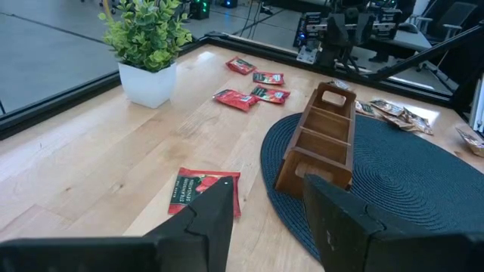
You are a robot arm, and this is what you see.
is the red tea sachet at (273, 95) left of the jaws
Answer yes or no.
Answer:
no
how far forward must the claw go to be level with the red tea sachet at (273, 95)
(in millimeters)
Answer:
420mm
